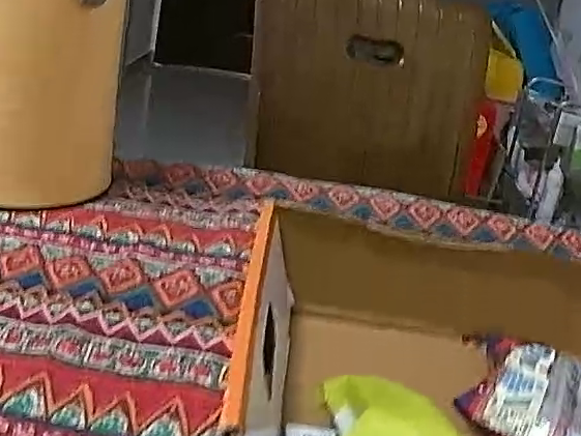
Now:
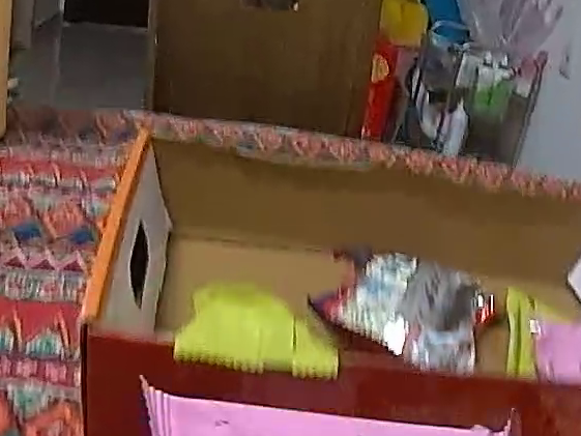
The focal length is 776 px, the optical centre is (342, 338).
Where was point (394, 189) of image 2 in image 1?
[527, 271]
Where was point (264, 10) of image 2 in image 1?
[368, 64]
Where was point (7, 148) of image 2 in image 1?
[112, 203]
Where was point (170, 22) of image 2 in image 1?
[272, 72]
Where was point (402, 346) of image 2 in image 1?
out of view
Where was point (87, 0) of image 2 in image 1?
[174, 41]
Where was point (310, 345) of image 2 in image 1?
out of view
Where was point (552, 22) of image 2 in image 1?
out of view
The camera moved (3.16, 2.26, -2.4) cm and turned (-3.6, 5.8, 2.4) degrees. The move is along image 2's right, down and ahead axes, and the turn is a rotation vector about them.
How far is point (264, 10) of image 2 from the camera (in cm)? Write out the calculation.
Match in image 1: (368, 64)
Lens distortion: too large to triangulate
Estimated depth ≈ 115.0 cm
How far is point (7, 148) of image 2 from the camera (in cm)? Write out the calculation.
Match in image 1: (112, 203)
Lens distortion: too large to triangulate
Estimated depth ≈ 57.3 cm
